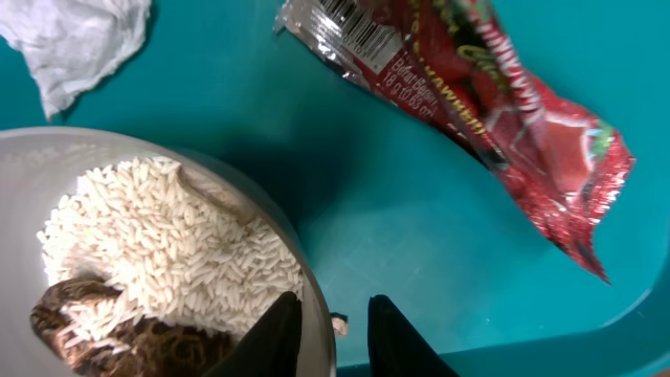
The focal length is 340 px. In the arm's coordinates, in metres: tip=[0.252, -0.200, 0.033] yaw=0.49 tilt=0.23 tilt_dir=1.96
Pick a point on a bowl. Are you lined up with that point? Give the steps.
Bowl: at (47, 153)
Spot straight below the gripper: (331, 253)
Offset right in the picture ~ -0.088 m
Offset up in the picture ~ 0.040 m
Picture right, in the arm's axes = (cos(yaw), sin(yaw)) = (cos(0.49), sin(0.49)) = (0.882, 0.471)
Picture up, in the arm's axes = (-sin(yaw), cos(yaw)) = (-0.471, 0.882)
Move = offset right * picture right + offset up * picture up = -0.088 * (0.882, 0.471) + 0.040 * (-0.471, 0.882) = (-0.096, -0.006) m
Target = tip + move = (0.252, -0.200) + (-0.096, -0.006) = (0.156, -0.206) m
Distance to move = sqrt((-0.096)**2 + (-0.006)**2) = 0.096 m
Lined up (within 0.02 m)? 0.096 >= 0.02, so no
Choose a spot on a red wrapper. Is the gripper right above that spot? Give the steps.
Red wrapper: at (433, 58)
Spot straight below the gripper: (331, 253)
Offset right in the picture ~ 0.024 m
Offset up in the picture ~ 0.066 m
Picture right, in the arm's axes = (cos(yaw), sin(yaw)) = (cos(0.49), sin(0.49)) = (0.882, 0.471)
Picture up, in the arm's axes = (-sin(yaw), cos(yaw)) = (-0.471, 0.882)
Move = offset right * picture right + offset up * picture up = 0.024 * (0.882, 0.471) + 0.066 * (-0.471, 0.882) = (-0.010, 0.070) m
Target = tip + move = (0.252, -0.200) + (-0.010, 0.070) = (0.242, -0.130) m
Distance to move = sqrt((-0.010)**2 + 0.070**2) = 0.071 m
Lined up (within 0.02 m)? 0.071 >= 0.02, so no
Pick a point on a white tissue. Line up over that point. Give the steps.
White tissue: at (77, 37)
Spot straight below the gripper: (331, 253)
Offset right in the picture ~ -0.078 m
Offset up in the picture ~ 0.075 m
Picture right, in the arm's axes = (cos(yaw), sin(yaw)) = (cos(0.49), sin(0.49)) = (0.882, 0.471)
Picture up, in the arm's axes = (-sin(yaw), cos(yaw)) = (-0.471, 0.882)
Move = offset right * picture right + offset up * picture up = -0.078 * (0.882, 0.471) + 0.075 * (-0.471, 0.882) = (-0.104, 0.029) m
Target = tip + move = (0.252, -0.200) + (-0.104, 0.029) = (0.148, -0.171) m
Distance to move = sqrt((-0.104)**2 + 0.029**2) = 0.108 m
Already lined up (within 0.02 m)? 0.108 >= 0.02, so no
